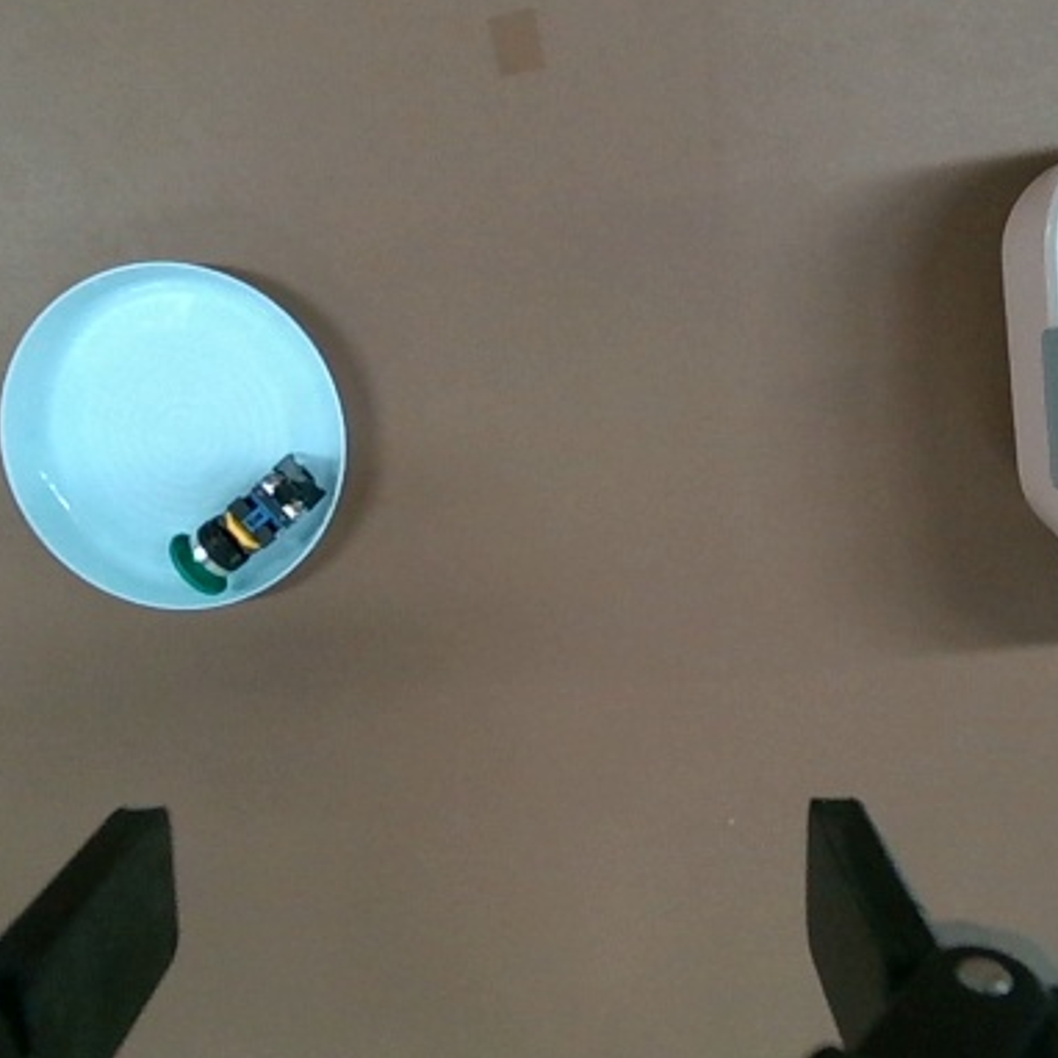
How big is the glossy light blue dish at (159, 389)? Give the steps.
True span ≈ 18.2 cm
Edges: (173, 264), (173, 607)
Span in the image = 607 − 264 = 343 px
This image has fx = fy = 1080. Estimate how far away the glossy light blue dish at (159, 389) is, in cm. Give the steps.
Distance = focal length × true span / span in the image = 1080 × 18.2 / 343 = 57.3 cm
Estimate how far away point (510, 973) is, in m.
0.615
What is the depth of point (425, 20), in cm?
53.7
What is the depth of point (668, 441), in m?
0.563
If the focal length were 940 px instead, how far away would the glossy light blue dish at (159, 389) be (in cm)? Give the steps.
Distance = focal length × true span / span in the image = 940 × 18.2 / 343 = 49.9 cm
